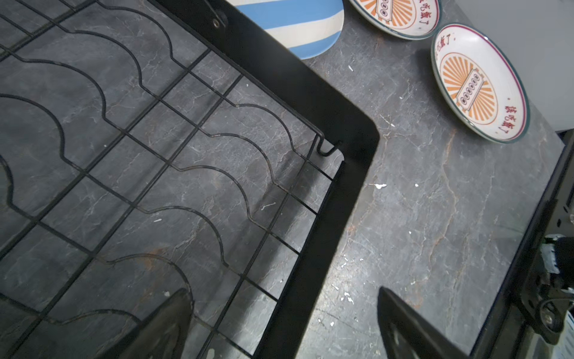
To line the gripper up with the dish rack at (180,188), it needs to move 87 mm left.
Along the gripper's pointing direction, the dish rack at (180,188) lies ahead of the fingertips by 83 mm.
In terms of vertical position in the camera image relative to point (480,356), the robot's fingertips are further up.
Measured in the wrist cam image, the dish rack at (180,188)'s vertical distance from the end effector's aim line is 7 mm up.
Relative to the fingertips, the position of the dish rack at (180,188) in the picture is higher.
